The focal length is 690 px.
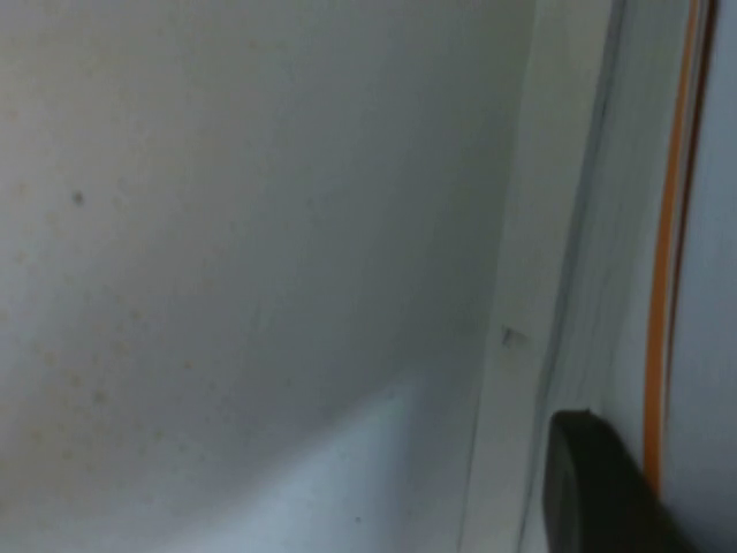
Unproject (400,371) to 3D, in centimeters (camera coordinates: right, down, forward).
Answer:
(0.7, 1.5, 12.5)

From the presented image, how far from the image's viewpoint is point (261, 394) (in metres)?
0.097

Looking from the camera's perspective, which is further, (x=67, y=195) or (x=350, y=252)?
(x=350, y=252)

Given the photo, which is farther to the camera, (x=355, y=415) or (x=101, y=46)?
(x=355, y=415)

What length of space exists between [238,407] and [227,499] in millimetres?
13

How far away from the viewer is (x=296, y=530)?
0.111 metres

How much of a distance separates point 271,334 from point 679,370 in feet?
0.180

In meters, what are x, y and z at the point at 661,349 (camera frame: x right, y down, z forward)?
(0.040, 0.009, 0.095)

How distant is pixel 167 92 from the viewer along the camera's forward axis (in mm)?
74

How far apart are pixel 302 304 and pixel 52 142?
0.043 metres

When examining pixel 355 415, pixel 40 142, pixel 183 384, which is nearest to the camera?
pixel 40 142

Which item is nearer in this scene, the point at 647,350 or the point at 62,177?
the point at 62,177

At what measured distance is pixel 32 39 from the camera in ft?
0.200

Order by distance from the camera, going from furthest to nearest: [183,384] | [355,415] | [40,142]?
[355,415] → [183,384] → [40,142]

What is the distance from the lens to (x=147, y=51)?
0.071 metres

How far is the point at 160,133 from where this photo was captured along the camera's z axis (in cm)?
7.4

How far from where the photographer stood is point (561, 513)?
10.1cm

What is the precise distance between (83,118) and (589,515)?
68 millimetres

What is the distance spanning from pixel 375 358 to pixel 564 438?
0.109 feet

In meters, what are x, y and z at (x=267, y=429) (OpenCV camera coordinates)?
(-0.014, 0.021, 0.100)

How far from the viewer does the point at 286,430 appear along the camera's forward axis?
10.3 cm

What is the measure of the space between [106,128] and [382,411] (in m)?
0.072

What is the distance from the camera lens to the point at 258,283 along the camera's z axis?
0.299ft
